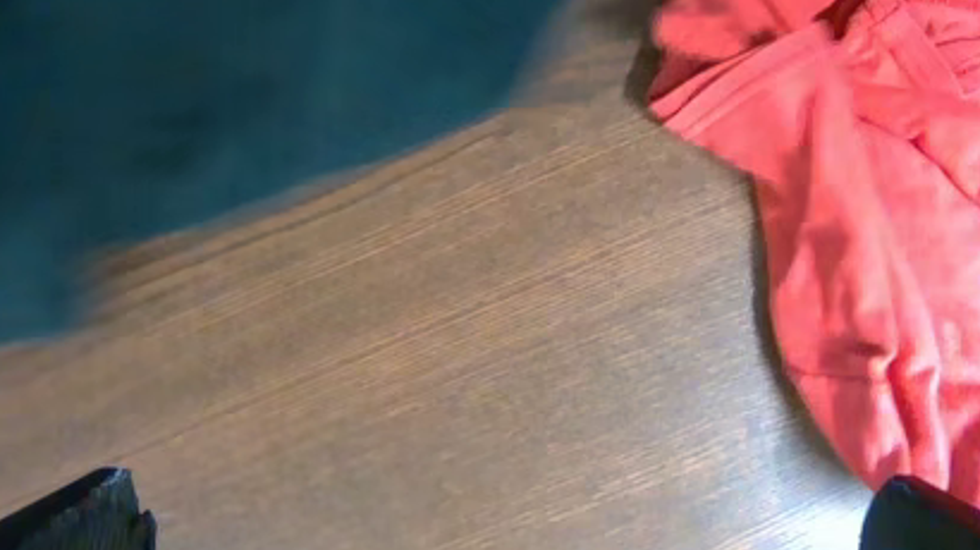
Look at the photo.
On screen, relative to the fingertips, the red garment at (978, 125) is higher.
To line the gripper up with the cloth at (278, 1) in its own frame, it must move 0.013 m up.
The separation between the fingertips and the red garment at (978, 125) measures 0.331 m.
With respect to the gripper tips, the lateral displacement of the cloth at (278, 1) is 0.118 m left.
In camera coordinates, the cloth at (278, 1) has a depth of 0.400 m.
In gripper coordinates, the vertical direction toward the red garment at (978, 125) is down.
